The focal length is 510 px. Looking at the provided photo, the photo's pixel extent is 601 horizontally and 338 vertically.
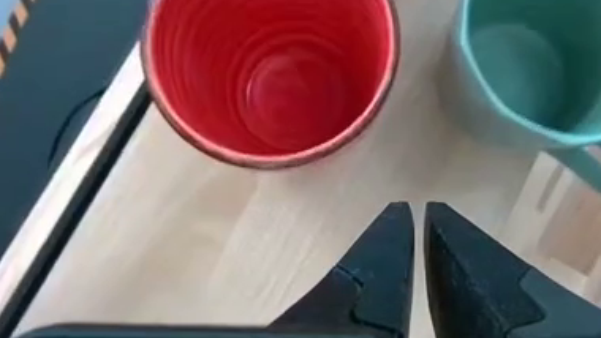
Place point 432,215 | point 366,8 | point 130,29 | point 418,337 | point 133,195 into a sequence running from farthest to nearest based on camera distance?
point 130,29 > point 133,195 > point 418,337 > point 366,8 > point 432,215

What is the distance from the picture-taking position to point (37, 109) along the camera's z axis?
3.808ft

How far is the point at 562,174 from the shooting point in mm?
303

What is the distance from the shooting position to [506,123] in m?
0.182

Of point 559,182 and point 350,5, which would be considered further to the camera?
point 559,182

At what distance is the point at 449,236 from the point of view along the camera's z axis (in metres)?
0.085

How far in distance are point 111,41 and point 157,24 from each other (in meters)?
1.048

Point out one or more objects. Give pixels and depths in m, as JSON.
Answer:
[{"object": "teal mug", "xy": [574, 35], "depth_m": 0.233}, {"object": "red mug", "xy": [269, 41], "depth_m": 0.238}]

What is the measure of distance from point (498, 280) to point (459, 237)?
0.054 feet

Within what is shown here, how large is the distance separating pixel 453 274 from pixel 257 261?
0.206 meters

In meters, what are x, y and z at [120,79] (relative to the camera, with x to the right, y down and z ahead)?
(-0.109, -0.056, 0.332)

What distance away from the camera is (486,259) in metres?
0.075

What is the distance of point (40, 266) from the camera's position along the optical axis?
0.310m

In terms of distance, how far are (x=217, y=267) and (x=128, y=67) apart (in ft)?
0.464

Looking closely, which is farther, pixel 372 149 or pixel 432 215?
pixel 372 149

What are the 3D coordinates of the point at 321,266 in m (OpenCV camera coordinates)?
(0.012, 0.050, 0.272)

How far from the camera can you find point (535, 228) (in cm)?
30.3

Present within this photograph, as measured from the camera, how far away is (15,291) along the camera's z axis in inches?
12.36
